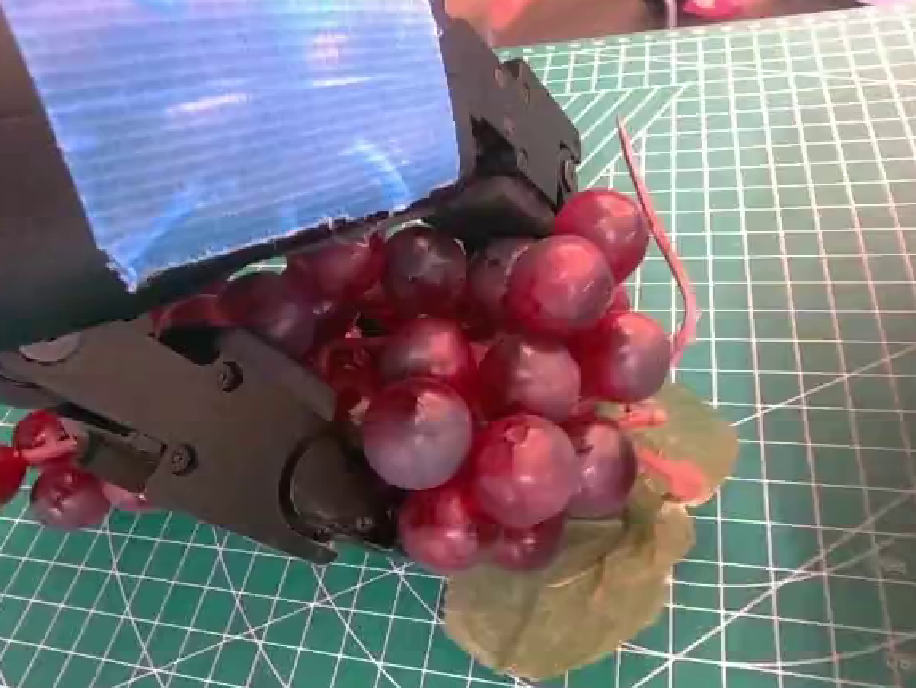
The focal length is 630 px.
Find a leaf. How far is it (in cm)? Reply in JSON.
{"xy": [541, 624], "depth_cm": 11.6}
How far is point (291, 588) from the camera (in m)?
0.139
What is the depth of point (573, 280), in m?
0.094
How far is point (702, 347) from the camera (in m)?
0.150
